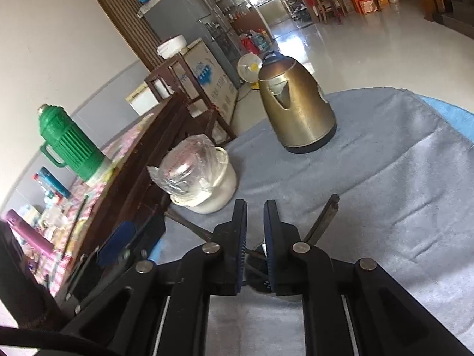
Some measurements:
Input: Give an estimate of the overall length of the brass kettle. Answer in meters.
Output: 0.256 metres
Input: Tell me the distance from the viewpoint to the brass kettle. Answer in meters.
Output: 0.467 metres
